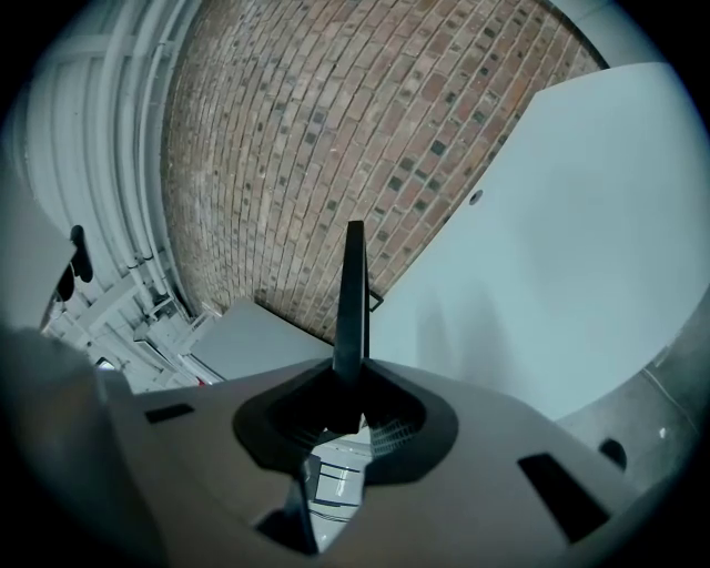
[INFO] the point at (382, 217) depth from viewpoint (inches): 24.5
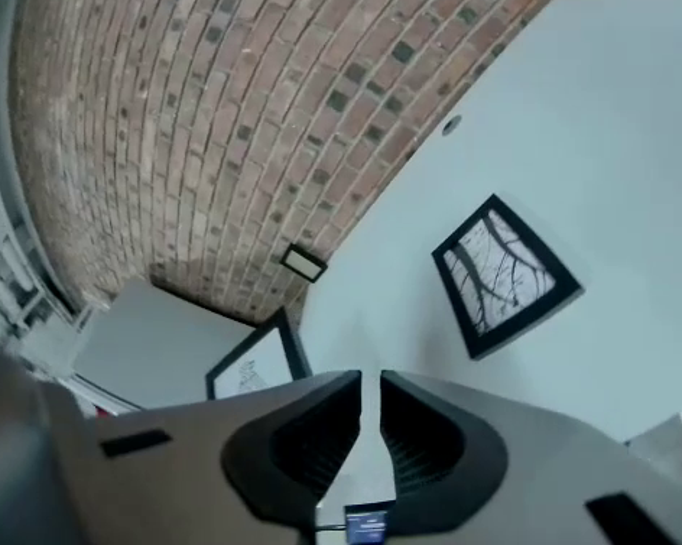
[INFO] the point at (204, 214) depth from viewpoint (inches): 27.1
